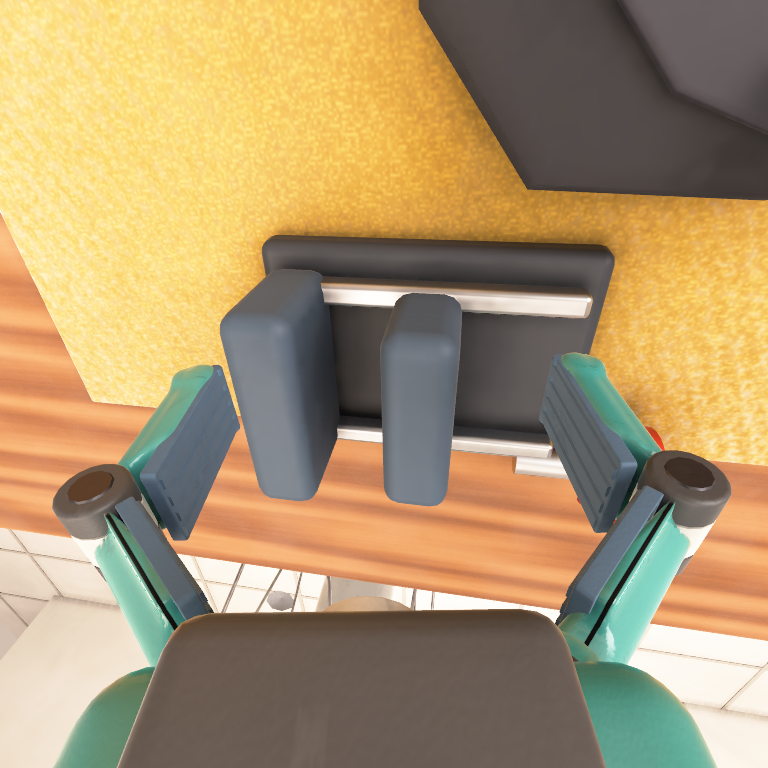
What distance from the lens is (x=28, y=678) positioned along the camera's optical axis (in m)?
1.987

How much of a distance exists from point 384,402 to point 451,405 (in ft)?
0.086

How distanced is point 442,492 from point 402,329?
8.0 cm

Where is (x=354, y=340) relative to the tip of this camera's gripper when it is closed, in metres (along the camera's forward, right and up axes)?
(0.089, -0.016, 0.024)

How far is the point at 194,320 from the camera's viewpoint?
0.826 ft

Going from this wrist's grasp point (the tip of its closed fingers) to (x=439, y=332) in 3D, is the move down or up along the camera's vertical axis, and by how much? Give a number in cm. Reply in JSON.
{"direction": "up", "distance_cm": 2.1}

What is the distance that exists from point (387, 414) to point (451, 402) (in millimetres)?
26

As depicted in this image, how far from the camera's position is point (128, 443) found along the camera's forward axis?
13.08 inches

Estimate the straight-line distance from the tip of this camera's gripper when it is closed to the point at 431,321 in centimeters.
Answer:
4.3

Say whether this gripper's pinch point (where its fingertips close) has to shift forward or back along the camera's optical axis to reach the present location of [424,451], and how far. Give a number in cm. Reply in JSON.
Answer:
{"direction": "forward", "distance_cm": 4.5}

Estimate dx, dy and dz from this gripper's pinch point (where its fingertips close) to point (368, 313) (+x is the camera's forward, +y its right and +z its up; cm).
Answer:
(7.9, -0.8, 3.7)

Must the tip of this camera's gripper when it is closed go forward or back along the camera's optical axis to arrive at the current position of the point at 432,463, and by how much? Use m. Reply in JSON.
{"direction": "forward", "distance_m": 0.049}

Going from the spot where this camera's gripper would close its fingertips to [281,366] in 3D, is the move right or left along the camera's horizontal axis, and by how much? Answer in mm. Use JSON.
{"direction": "left", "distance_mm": 40}

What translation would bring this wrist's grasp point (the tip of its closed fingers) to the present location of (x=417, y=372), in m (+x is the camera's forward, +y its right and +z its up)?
(0.024, 0.011, 0.006)

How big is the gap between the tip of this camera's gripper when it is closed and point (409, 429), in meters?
0.044

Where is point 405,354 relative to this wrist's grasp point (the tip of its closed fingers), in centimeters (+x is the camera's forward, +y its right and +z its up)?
(2.1, 0.7, 1.3)

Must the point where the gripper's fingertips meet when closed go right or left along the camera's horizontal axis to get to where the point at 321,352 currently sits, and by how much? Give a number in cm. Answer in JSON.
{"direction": "left", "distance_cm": 3.0}

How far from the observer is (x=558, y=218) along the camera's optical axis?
0.190 meters

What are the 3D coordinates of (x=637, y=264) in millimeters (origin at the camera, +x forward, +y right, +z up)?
(195, 112, 53)

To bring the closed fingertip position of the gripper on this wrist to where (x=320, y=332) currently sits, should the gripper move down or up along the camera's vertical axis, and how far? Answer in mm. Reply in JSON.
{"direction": "up", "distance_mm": 25}
